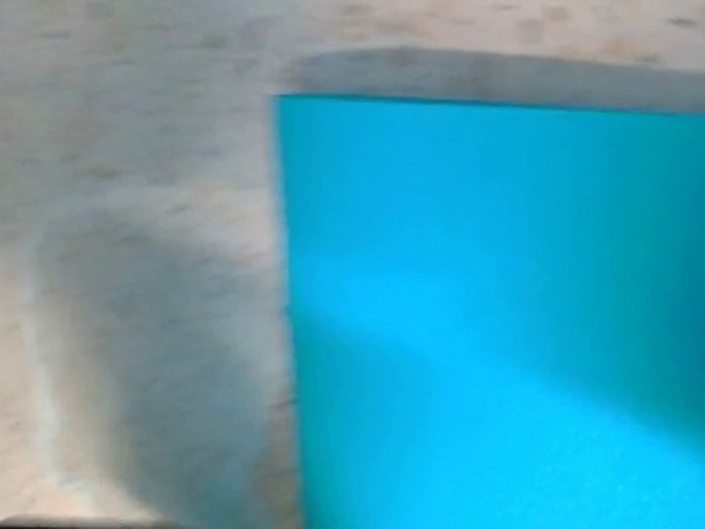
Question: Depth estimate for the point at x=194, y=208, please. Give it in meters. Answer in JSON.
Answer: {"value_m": 0.180}

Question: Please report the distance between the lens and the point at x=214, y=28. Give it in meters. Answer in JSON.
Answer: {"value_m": 0.164}

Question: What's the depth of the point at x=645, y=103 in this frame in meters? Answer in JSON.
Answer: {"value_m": 0.102}

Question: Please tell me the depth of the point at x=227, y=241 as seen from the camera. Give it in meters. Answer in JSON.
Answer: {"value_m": 0.173}

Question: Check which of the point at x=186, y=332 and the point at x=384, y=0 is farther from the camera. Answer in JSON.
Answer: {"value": "point at x=186, y=332"}

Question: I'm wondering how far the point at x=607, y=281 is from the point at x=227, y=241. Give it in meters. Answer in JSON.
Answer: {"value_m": 0.092}

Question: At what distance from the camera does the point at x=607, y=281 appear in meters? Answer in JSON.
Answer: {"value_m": 0.107}

